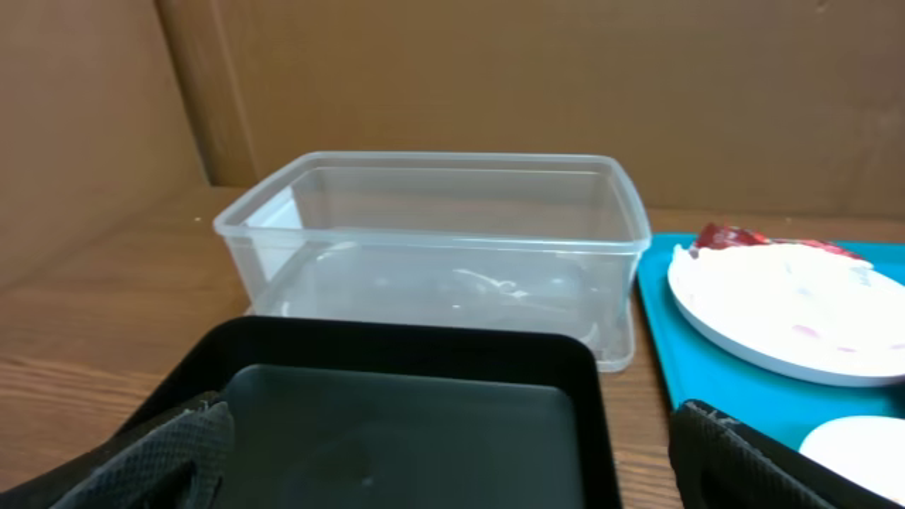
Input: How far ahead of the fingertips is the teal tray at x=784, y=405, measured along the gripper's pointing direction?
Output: 6.2 in
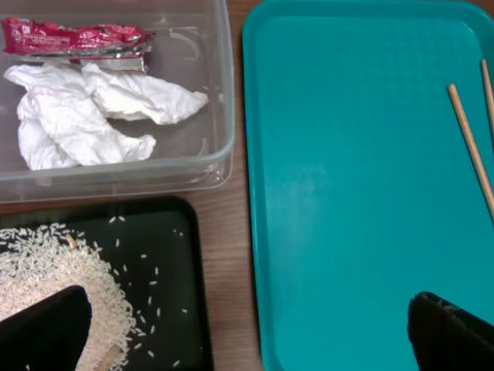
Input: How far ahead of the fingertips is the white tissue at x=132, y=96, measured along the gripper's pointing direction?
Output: 9.1 in
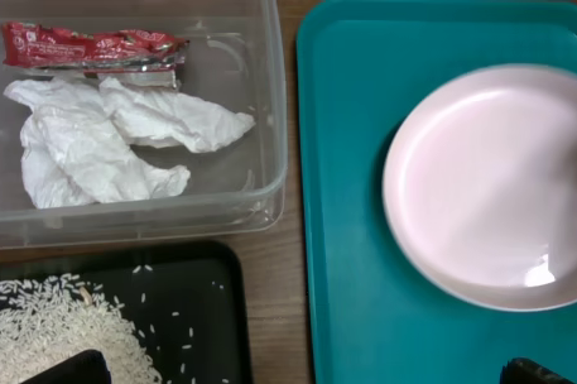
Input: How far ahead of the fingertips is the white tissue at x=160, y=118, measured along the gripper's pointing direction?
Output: 9.1 in
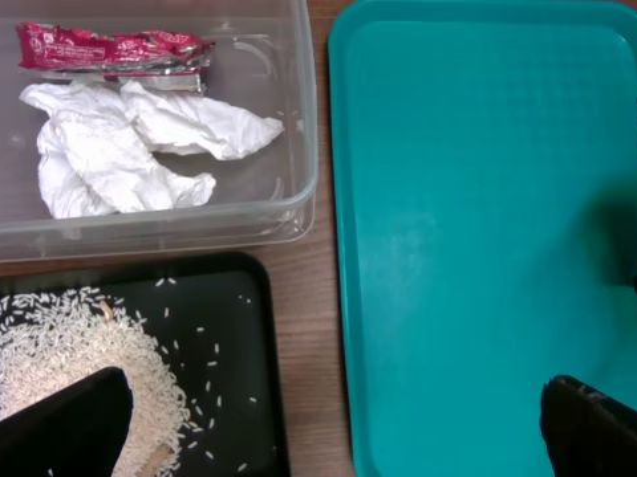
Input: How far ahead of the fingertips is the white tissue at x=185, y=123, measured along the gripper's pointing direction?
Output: 9.1 in
